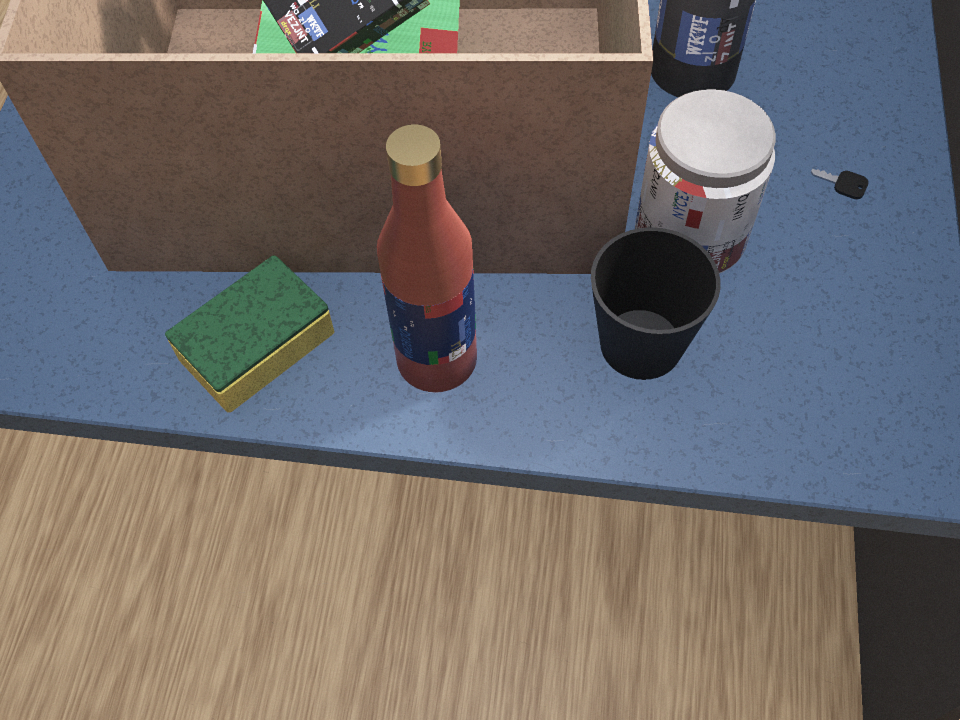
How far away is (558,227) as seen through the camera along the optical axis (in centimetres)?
75.8

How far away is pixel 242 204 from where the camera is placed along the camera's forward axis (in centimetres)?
74.3

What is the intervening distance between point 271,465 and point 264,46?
84.6 centimetres

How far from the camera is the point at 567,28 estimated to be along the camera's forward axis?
3.086 ft

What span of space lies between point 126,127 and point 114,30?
0.179 m

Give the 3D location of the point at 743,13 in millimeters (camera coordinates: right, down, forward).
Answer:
(209, -275, 825)

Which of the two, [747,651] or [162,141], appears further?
[747,651]

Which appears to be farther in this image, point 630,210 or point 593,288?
point 630,210

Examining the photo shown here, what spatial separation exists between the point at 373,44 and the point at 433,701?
2.908ft

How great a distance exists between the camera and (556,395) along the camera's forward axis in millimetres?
755

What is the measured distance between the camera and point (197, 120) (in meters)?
0.670

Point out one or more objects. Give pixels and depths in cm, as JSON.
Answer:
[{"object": "cup", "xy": [651, 297], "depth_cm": 77.3}, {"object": "key", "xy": [845, 182], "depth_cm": 84.5}]

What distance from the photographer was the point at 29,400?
76.2cm

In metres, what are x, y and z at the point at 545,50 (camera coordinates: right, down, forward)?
(0.058, -0.276, 0.927)

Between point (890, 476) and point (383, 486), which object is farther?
point (383, 486)

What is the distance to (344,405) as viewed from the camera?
2.475ft

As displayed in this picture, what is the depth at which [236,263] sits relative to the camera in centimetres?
80.6

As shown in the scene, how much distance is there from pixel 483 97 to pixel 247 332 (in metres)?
0.241
